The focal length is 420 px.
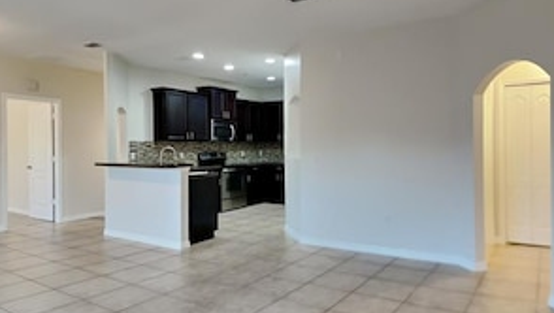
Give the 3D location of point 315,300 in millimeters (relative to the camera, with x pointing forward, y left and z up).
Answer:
(3433, -337, -1211)

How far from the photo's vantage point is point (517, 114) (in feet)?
16.8

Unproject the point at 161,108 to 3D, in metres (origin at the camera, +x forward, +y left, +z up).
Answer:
(7.60, 2.03, 0.83)

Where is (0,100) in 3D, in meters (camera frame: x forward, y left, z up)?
(6.57, 4.14, 0.82)

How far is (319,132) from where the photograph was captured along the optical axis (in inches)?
207

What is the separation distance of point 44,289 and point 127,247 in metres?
1.55

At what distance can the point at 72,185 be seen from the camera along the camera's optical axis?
7.52 m

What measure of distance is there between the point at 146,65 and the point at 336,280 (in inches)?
203

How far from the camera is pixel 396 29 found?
465cm

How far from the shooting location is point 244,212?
8.13 m

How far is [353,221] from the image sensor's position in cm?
500

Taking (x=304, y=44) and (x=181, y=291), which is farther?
(x=304, y=44)

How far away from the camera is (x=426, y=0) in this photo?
3904mm

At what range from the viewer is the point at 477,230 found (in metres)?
4.13

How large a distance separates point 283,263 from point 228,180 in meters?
4.53

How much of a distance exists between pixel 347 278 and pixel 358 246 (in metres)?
1.00

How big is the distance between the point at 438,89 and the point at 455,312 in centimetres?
231

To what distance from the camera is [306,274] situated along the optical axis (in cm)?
416

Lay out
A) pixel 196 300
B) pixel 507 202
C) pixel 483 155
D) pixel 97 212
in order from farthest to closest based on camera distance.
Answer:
pixel 97 212, pixel 507 202, pixel 483 155, pixel 196 300

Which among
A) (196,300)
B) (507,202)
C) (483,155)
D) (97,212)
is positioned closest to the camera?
(196,300)

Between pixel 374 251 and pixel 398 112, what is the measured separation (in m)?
1.64

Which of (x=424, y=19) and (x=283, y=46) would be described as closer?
(x=424, y=19)

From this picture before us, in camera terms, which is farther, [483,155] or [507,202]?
[507,202]
